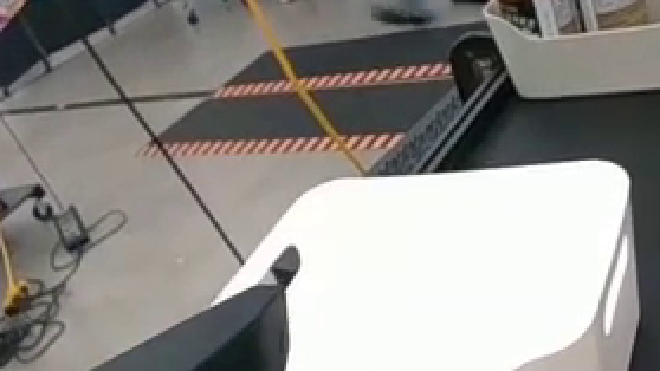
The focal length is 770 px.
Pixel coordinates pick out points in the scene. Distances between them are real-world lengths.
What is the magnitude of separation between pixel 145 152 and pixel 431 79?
131.9cm

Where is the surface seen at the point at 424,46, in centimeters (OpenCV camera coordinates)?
(40.5, -58.7, 321.7)

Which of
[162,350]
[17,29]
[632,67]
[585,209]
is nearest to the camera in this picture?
[162,350]

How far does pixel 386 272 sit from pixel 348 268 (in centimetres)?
2.4

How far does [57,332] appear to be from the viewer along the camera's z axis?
2401mm

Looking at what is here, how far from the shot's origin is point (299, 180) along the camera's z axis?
2567 millimetres

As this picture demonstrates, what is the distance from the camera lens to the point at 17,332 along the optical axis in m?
2.483

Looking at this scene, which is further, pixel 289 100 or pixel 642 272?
pixel 289 100

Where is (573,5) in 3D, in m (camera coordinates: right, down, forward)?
(0.195, -0.144, 0.593)

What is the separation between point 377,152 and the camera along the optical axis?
252.1 centimetres

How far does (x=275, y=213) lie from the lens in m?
2.437

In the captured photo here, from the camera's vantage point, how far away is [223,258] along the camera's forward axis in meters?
2.394

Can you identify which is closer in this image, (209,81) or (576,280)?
(576,280)

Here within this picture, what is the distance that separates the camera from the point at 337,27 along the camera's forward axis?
3.908 metres

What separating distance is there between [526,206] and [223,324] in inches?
12.32

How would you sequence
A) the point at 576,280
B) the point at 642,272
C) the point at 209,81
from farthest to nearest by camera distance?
the point at 209,81 → the point at 642,272 → the point at 576,280

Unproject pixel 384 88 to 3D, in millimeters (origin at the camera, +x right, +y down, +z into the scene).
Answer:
(220, -375, 2990)

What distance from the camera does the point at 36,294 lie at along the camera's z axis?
266.2 cm

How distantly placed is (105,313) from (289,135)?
0.927m

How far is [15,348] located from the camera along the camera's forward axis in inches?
95.13

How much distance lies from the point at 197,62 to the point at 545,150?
3.900 m

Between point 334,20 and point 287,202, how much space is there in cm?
183.4
